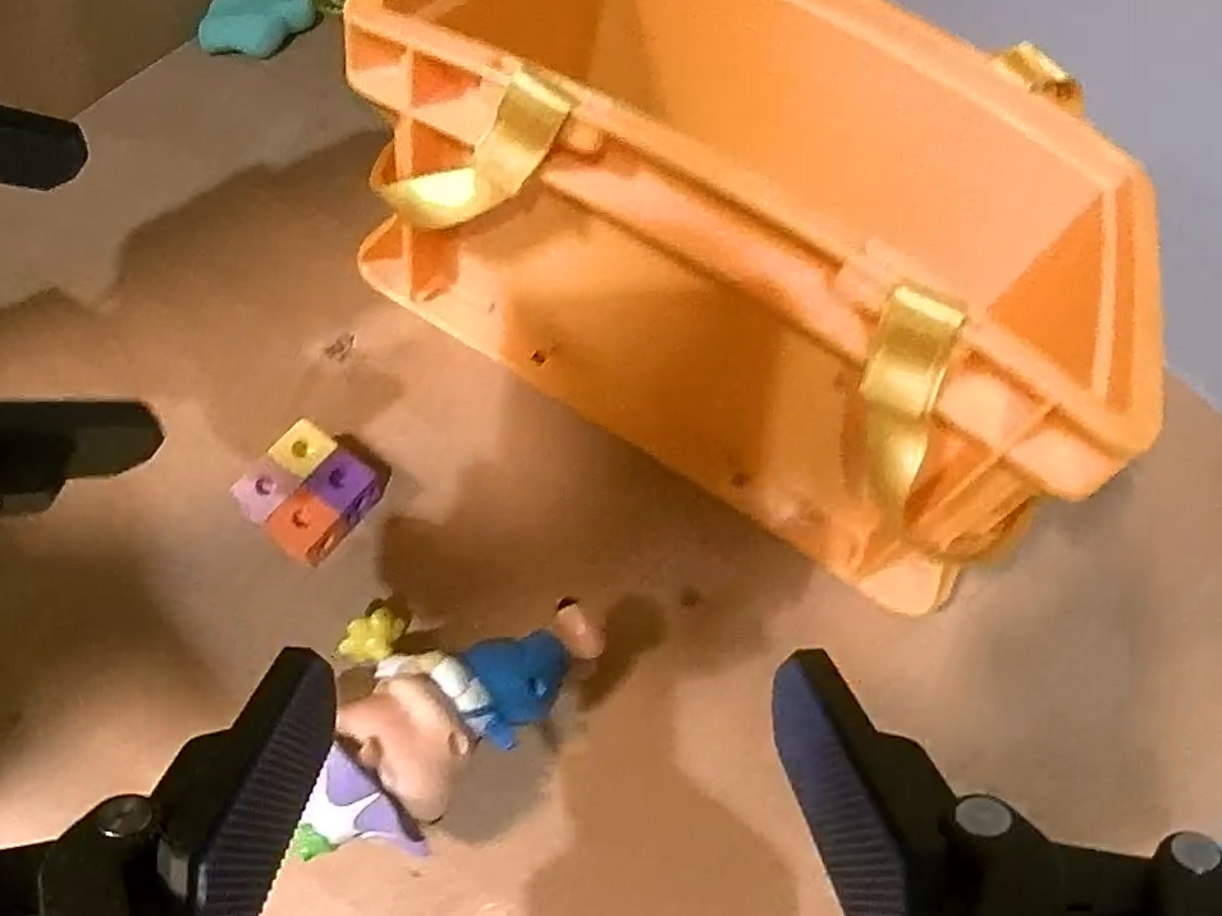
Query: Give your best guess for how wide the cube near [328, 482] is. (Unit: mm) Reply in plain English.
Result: About 49 millimeters across.
